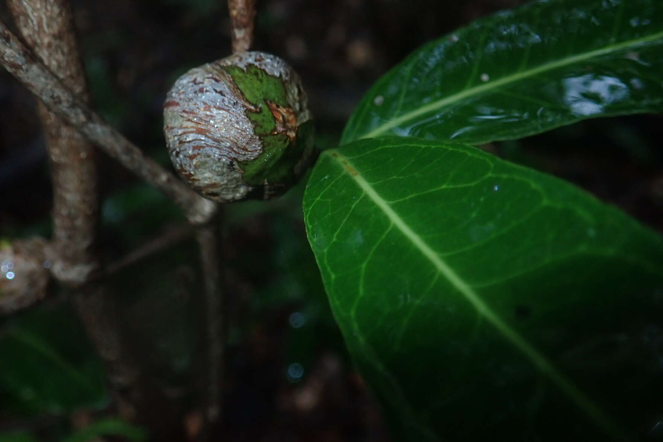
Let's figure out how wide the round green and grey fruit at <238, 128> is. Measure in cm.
Around 2.2 cm
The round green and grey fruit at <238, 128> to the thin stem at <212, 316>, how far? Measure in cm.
Around 6.6 cm
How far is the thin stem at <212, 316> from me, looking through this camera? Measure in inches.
Around 6.5 in
